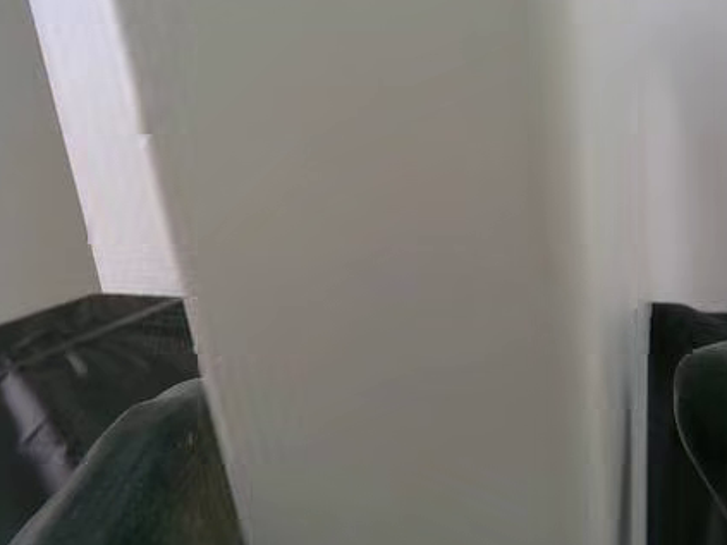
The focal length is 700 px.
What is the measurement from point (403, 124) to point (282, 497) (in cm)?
3.8

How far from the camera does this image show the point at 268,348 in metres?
0.07

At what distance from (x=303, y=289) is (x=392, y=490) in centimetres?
2.1

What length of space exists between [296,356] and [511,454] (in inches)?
0.86

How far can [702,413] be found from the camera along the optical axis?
0.09 m

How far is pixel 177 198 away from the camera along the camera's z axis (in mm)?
65

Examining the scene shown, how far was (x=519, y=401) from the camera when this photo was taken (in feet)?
0.20

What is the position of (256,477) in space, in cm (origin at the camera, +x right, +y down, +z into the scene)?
(-1.1, 2.1, 7.0)

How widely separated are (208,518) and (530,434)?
3.5cm

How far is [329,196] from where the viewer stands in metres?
0.06

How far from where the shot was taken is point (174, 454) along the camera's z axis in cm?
7.2

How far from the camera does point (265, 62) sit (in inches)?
2.38

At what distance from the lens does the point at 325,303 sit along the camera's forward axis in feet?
0.21

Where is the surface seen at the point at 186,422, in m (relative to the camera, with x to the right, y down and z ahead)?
(-0.019, 0.016, 0.076)

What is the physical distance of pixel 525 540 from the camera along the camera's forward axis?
6.5cm

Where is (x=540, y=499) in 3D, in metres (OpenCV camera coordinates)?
(0.017, 0.021, 0.063)

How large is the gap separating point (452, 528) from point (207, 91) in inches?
1.81
